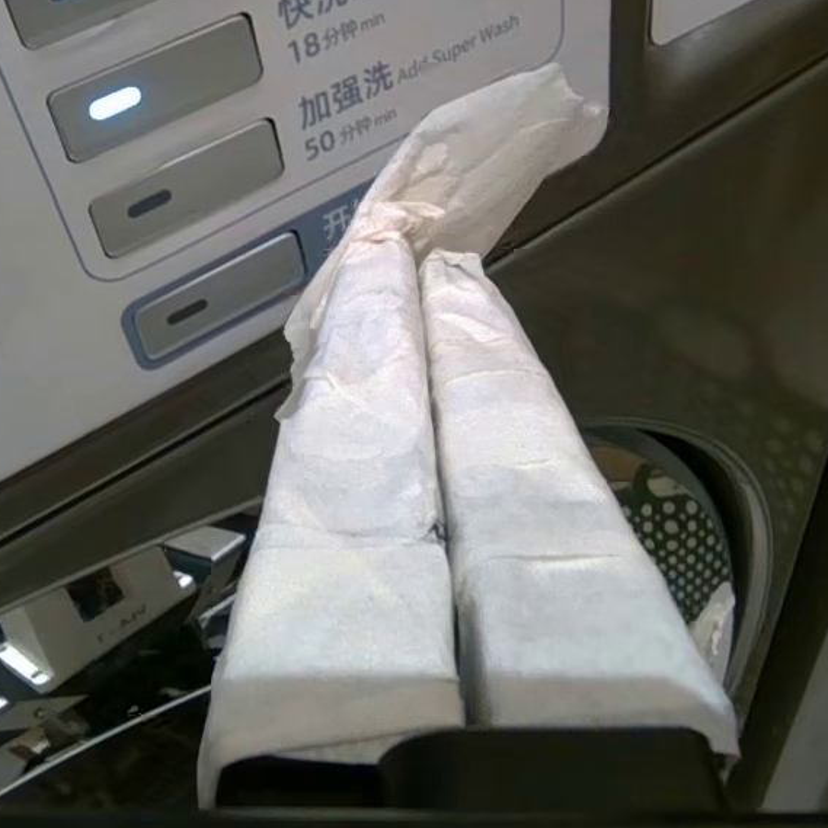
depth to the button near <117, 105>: 115 millimeters
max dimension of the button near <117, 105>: 27 millimeters
